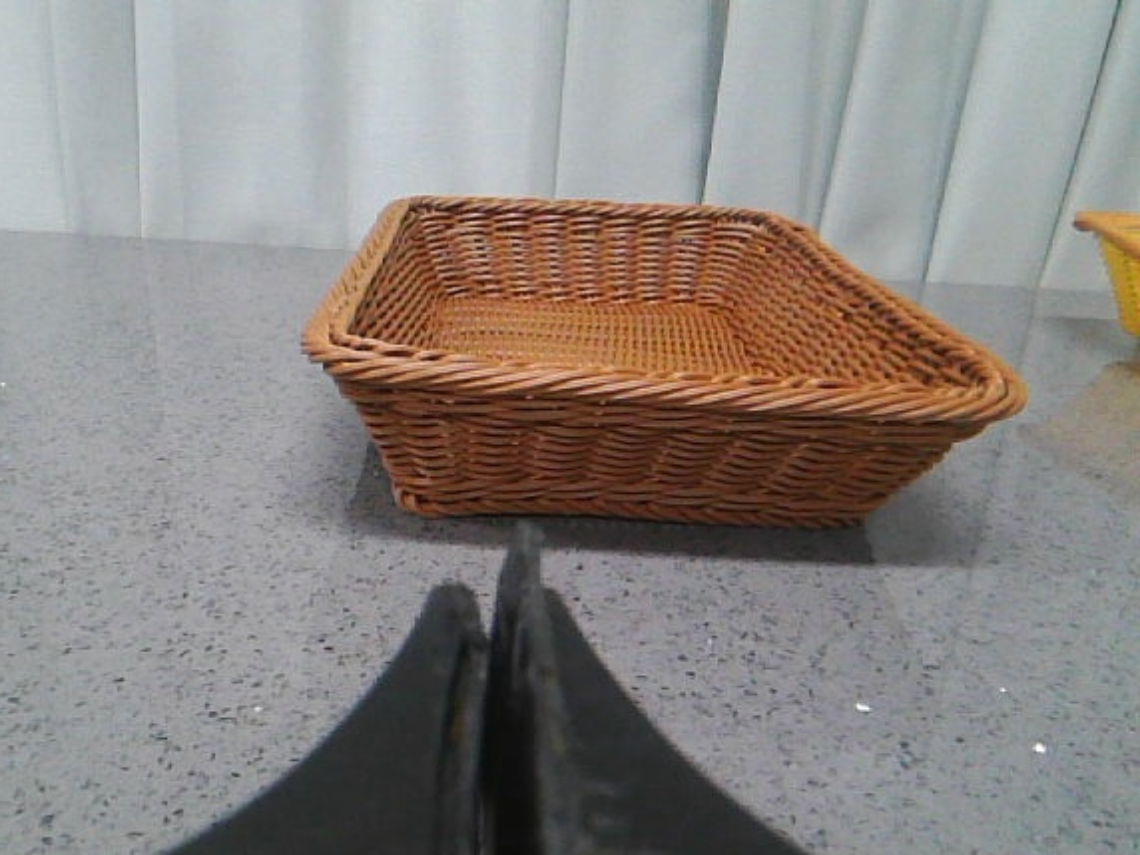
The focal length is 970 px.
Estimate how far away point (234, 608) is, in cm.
29.1
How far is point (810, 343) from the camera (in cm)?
46.8
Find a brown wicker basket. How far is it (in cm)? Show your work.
Location: (662, 439)
Edge pixels: (307, 353), (1012, 371)
Size in pixels = √((1012 - 307)² + (371 - 353)²) = 705 px
Actual size ≈ 23.6 cm
Distance from the camera = focal length × actual size / size in pixels = 970 × 23.6 / 705 = 32.5 cm
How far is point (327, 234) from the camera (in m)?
0.772
